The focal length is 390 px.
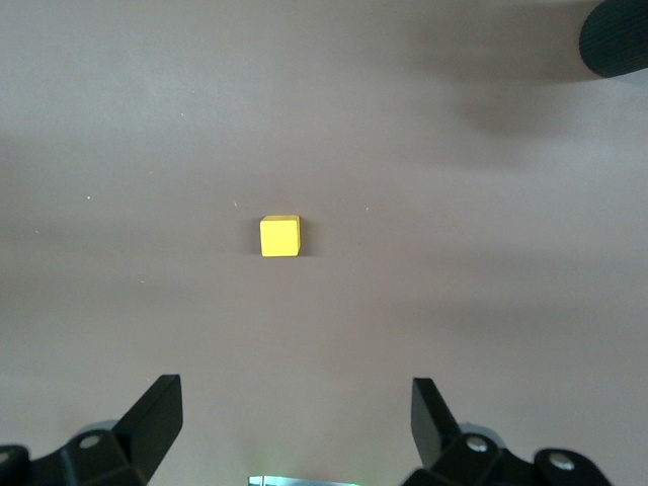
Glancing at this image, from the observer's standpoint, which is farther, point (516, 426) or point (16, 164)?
point (516, 426)

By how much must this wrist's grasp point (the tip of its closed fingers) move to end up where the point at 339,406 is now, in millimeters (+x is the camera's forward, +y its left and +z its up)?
(483, -33, -208)

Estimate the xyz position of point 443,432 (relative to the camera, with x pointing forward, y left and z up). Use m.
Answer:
(0.113, -0.034, -0.055)

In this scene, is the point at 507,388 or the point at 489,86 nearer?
the point at 489,86

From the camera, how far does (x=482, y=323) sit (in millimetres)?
603

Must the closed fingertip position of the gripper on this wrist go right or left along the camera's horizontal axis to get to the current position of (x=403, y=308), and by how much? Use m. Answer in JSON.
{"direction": "right", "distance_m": 0.129}

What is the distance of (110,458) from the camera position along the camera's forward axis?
10.1cm

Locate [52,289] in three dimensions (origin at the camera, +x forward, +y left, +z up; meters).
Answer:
(0.616, 0.435, -0.071)

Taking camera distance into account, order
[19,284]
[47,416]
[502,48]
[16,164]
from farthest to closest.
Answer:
1. [47,416]
2. [19,284]
3. [16,164]
4. [502,48]

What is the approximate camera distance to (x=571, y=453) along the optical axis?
0.10 m

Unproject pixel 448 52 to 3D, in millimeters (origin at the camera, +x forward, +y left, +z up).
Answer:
(515, -161, 255)

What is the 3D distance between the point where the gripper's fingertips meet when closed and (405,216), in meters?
0.43

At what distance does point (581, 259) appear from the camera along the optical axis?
0.57 meters

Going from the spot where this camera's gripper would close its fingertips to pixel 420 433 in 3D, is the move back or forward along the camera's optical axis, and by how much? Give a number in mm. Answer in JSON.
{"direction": "back", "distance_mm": 32}

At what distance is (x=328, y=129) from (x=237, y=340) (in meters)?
0.35

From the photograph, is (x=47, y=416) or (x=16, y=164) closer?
(x=16, y=164)

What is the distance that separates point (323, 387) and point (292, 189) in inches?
12.74

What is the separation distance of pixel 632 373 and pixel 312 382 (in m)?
0.51

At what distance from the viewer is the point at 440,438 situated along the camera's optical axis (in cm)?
11.3

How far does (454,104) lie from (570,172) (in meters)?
0.19

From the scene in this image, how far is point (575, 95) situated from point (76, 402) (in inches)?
35.74

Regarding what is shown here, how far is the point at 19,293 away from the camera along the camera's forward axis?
24.38 inches

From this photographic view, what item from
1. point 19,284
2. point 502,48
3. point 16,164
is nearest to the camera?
point 502,48

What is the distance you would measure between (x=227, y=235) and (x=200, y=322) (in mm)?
151

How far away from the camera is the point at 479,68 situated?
518 millimetres

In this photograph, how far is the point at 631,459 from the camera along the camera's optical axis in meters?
0.65

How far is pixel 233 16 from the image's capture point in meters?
0.51
